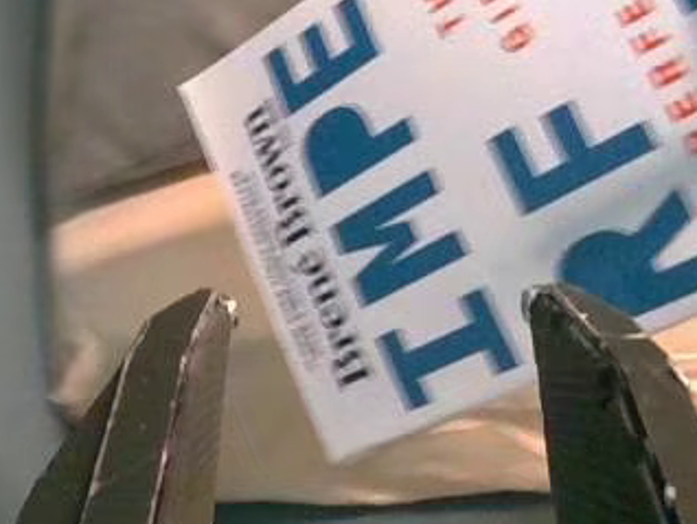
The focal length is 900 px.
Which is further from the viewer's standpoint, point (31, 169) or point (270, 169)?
point (31, 169)

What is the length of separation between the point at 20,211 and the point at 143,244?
58 millimetres

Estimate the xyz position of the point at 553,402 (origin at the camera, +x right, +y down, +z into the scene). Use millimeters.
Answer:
(23, 16, 105)

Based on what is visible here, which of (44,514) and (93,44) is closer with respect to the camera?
(44,514)

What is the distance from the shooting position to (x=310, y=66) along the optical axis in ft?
0.902

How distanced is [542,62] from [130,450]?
0.190 metres

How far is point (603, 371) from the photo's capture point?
89 millimetres

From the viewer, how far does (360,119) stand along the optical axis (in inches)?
10.47

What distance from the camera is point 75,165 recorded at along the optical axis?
41.7 centimetres

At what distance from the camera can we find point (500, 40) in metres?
0.247

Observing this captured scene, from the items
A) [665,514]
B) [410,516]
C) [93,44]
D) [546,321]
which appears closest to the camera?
[665,514]

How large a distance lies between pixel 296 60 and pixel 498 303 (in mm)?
98

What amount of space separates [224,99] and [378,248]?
2.91 inches

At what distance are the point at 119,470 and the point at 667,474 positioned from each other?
0.046 m

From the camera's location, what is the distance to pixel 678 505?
0.073 metres

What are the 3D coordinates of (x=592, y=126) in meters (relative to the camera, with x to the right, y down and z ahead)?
(0.063, -0.035, 0.235)

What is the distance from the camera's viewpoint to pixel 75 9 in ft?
1.391

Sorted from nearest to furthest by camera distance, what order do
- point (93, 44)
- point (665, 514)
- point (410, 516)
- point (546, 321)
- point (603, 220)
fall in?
point (665, 514)
point (546, 321)
point (603, 220)
point (93, 44)
point (410, 516)

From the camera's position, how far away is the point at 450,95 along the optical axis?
0.253 meters

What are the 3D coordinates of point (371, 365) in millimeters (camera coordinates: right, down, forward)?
(6, 30, 263)

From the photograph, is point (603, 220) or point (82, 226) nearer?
point (603, 220)

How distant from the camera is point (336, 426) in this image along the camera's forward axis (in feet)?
0.875
